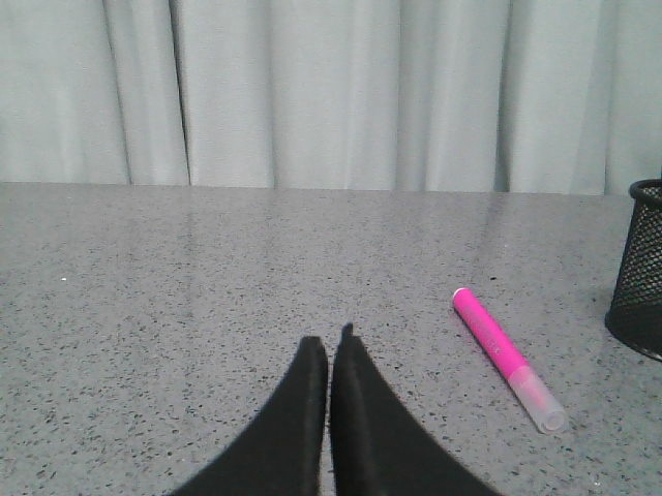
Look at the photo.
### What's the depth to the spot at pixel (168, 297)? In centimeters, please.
36.3

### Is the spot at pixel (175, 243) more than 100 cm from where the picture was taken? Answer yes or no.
no

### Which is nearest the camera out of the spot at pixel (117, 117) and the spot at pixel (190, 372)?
spot at pixel (190, 372)

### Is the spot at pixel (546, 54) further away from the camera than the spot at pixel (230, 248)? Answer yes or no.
yes

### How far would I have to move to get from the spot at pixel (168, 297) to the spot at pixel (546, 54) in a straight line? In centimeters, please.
52.5

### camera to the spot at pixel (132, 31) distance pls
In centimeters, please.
56.2

